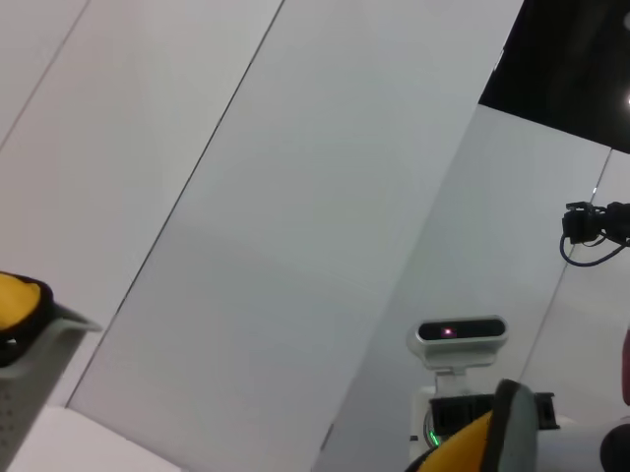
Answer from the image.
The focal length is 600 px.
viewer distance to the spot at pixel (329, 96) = 1.035 meters
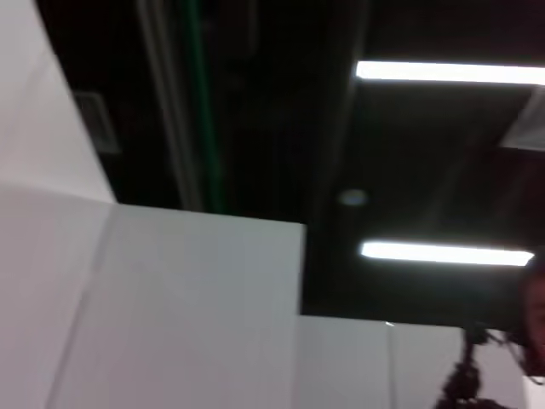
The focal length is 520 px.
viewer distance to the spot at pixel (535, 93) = 2.764 meters
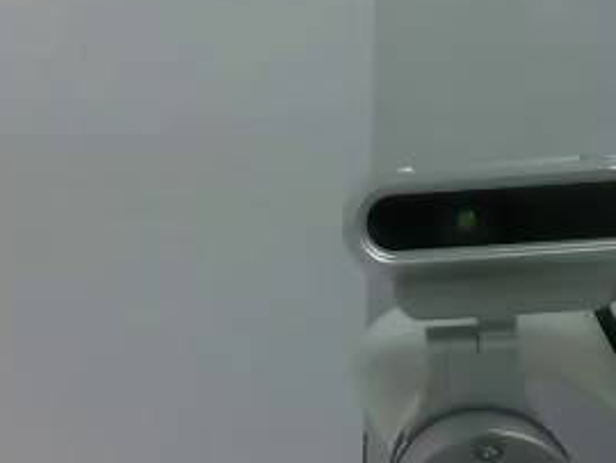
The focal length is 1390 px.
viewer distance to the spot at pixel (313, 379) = 0.848 meters
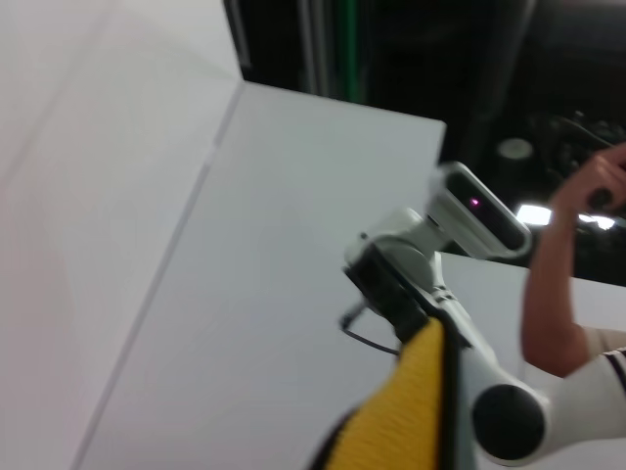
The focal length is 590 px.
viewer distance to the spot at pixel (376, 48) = 3.123 meters
